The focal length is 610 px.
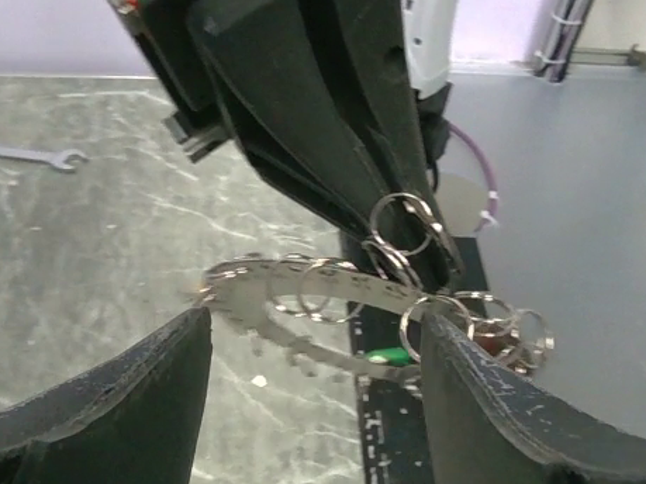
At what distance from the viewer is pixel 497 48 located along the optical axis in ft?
2.66

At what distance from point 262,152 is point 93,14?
2.157ft

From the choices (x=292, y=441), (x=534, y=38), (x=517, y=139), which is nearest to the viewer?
(x=292, y=441)

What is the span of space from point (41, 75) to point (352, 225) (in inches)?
26.57

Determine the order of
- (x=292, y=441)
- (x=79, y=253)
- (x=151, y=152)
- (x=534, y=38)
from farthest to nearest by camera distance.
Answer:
(x=534, y=38) > (x=151, y=152) > (x=79, y=253) > (x=292, y=441)

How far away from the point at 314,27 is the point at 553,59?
0.73 meters

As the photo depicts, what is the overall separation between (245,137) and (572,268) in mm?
454

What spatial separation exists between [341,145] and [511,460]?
0.11 meters

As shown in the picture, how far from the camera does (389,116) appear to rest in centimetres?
16.8

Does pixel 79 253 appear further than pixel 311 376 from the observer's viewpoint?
Yes

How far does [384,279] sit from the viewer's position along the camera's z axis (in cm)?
19.6

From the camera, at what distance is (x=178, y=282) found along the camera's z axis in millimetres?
527

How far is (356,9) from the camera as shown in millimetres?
144

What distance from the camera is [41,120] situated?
0.68 m

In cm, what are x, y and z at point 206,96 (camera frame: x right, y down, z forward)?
(-3.2, -4.0, 17.0)

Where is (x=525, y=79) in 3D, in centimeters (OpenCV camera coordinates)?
(26.7, -21.4, 79.4)

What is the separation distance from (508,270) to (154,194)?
348 millimetres

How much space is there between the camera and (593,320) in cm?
52.0

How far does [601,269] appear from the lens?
0.56 meters

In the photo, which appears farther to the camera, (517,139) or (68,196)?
(517,139)

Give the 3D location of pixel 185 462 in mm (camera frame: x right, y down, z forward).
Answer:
(-28, 45, 124)

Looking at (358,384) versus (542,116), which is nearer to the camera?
(358,384)

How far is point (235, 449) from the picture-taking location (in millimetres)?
426
